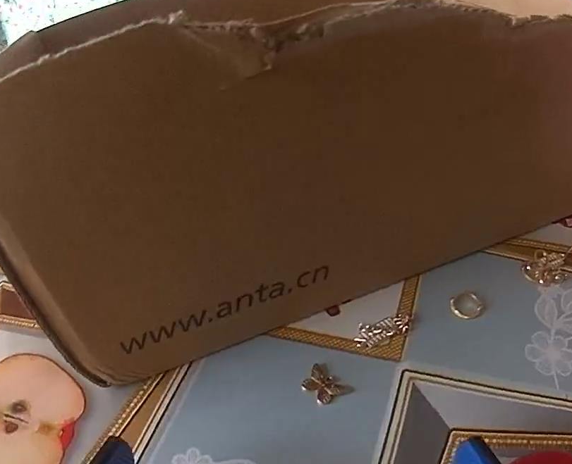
Q1. Which object, pixel (228, 324) or pixel (345, 150), has more distance to the camera?
A1. Between pixel (228, 324) and pixel (345, 150), the one lying at greater depth is pixel (228, 324).

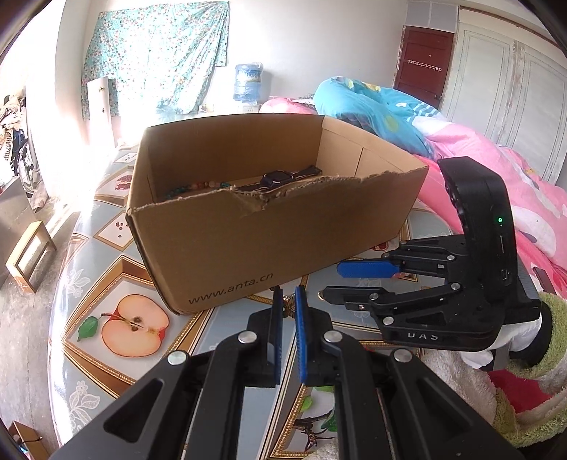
Q2. Which object, pixel (367, 359) or pixel (194, 112), has more distance to the camera?
A2. Between pixel (367, 359) and pixel (194, 112), the one lying at greater depth is pixel (194, 112).

